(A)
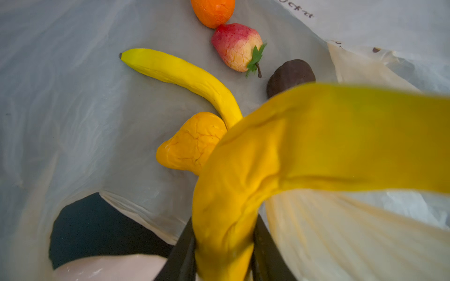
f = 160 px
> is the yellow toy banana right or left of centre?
left
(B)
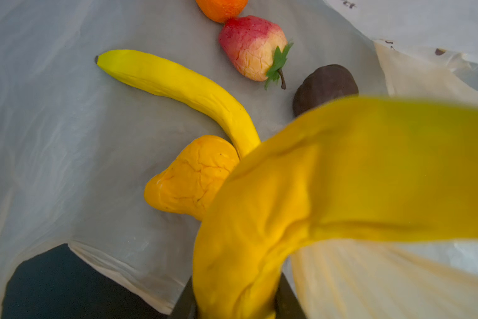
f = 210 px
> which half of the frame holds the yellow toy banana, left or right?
left
